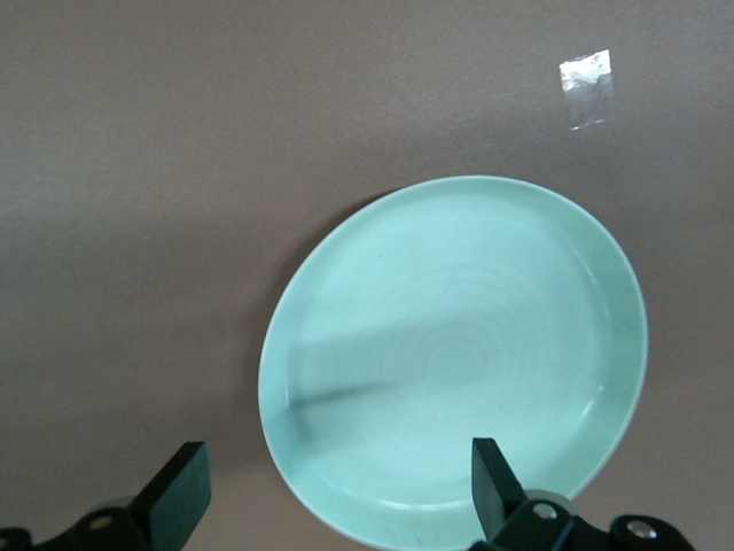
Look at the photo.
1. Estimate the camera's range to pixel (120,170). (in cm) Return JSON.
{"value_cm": 17.3}
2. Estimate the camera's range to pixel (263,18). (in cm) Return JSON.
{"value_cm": 17.0}
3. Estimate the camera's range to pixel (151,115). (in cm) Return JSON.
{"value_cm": 17.1}
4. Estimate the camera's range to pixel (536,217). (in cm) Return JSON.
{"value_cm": 20.2}
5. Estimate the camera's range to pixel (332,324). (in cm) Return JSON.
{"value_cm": 20.2}
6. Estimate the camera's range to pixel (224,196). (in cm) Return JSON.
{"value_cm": 18.2}
